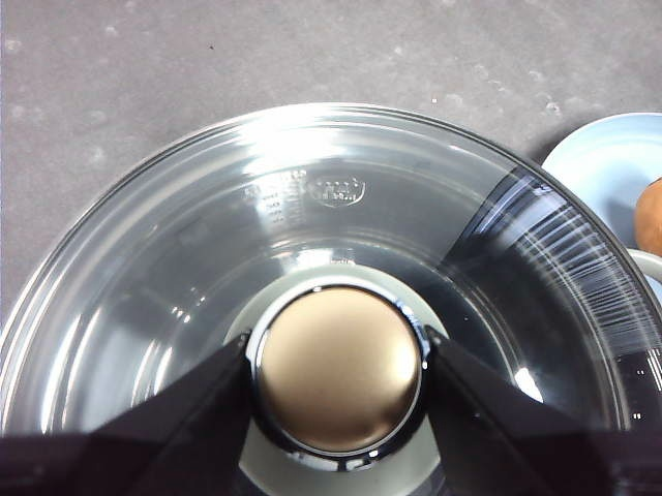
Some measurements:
<question>Camera distance of the surface at [205, 361]? Roughly is fine. Answer in a sentence.</question>
<answer>The estimated depth of the surface at [205, 361] from the camera is 0.11 m.</answer>
<question>How much more remote from the camera is the surface at [281, 18] than the surface at [326, 153]? Roughly is fine. Answer in a sentence.</question>
<answer>How much farther the surface at [281, 18] is than the surface at [326, 153] from the camera: 0.20 m.</answer>
<question>If I'm looking through this camera, how far away is the surface at [506, 313]? Roughly is fine. Answer in a sentence.</question>
<answer>The camera sees the surface at [506, 313] at a depth of 0.21 m.</answer>
<question>What's the depth of the surface at [407, 221] in this frame? Roughly is fine. Answer in a sentence.</question>
<answer>The z-distance from the camera to the surface at [407, 221] is 0.22 m.</answer>
<question>By what amount is the surface at [175, 316] deeper than the surface at [249, 411]? Roughly is fine. Answer in a sentence.</question>
<answer>The front-to-back separation from the surface at [249, 411] back to the surface at [175, 316] is 0.09 m.</answer>
<question>Estimate the true distance between the surface at [407, 221] and the surface at [506, 313]. Roughly is fine. Answer in a sentence.</question>
<answer>A string stretched from the surface at [407, 221] to the surface at [506, 313] would measure 0.06 m.</answer>
<question>Quick check: how far is the surface at [205, 361] from the surface at [281, 18]? Roughly is fine. Answer in a sentence.</question>
<answer>The distance of the surface at [205, 361] from the surface at [281, 18] is about 0.38 m.</answer>
